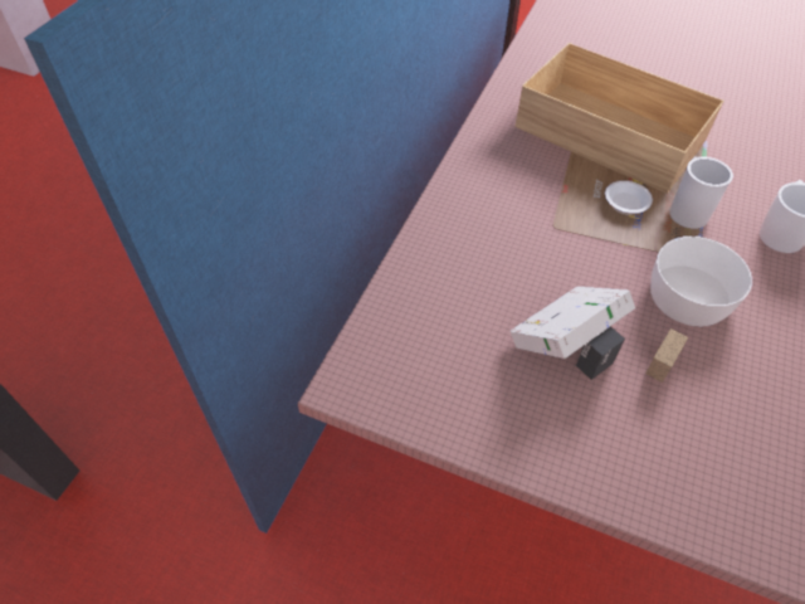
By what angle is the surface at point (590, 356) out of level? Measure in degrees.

90

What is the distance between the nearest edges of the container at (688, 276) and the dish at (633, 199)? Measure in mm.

107

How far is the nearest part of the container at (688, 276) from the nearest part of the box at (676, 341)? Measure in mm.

48

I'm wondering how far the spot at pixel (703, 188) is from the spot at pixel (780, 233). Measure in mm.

149

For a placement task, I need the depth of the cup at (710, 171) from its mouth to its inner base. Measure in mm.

95

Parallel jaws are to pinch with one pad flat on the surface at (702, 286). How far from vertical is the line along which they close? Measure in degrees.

0

